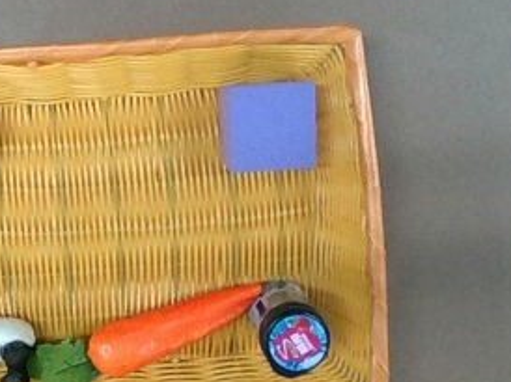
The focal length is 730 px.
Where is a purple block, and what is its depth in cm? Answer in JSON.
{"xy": [269, 120], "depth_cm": 50.5}
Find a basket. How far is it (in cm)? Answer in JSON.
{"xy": [107, 213], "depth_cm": 57.4}
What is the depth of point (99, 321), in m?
0.583
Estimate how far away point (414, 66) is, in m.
0.568
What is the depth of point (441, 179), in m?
0.579
